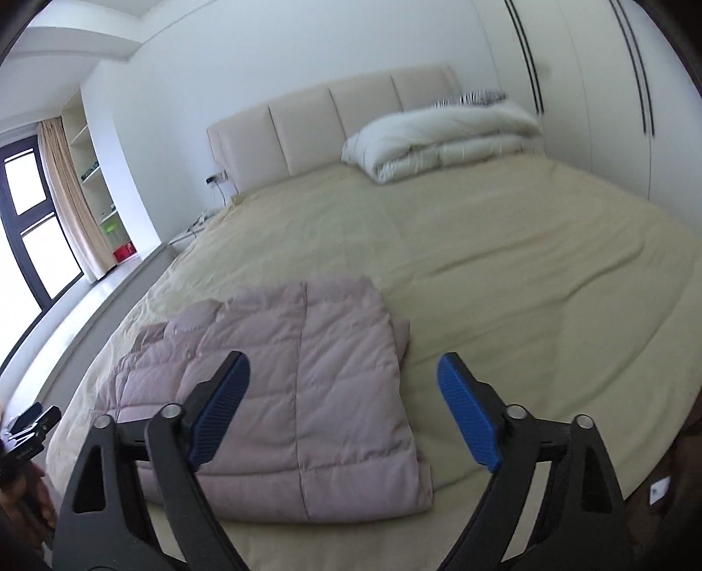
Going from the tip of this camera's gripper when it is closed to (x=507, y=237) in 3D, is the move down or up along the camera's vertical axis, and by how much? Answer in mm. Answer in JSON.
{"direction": "up", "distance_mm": 119}

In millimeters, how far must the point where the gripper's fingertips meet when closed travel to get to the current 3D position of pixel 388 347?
107

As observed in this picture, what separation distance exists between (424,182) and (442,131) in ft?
0.888

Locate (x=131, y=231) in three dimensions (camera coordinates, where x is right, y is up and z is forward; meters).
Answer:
(-1.732, 0.417, 1.690)

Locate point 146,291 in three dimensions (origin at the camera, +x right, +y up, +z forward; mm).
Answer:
(-1309, -60, 1457)

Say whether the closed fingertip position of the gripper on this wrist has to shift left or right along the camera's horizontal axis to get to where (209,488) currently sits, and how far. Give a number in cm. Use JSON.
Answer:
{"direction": "left", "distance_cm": 10.7}

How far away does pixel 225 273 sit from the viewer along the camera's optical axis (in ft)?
2.170

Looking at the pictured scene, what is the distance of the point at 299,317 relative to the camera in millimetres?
295

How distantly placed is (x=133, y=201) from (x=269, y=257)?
70.05 inches

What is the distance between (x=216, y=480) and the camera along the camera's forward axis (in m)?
0.153

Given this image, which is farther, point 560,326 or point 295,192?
point 295,192

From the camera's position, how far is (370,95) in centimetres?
148.3

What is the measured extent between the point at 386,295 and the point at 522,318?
0.193 metres

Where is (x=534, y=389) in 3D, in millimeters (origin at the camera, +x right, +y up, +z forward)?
(185, -103, 200)

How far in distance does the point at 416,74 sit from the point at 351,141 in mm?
818

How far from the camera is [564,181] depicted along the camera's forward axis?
0.570 meters

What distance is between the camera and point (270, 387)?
0.215 m

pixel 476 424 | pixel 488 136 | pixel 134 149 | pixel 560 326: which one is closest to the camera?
pixel 476 424

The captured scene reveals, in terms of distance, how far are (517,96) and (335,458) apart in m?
2.287

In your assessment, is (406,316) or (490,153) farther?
(490,153)

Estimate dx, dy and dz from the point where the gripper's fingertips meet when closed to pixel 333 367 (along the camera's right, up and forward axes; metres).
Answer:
(-0.010, -0.034, 0.090)

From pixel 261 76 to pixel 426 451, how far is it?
2162mm

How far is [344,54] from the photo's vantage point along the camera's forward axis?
55.16 inches

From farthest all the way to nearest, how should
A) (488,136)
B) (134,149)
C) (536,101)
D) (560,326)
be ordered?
(134,149) > (536,101) > (488,136) > (560,326)

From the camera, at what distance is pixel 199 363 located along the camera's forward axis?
0.242 meters

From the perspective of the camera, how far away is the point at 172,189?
1.828 metres
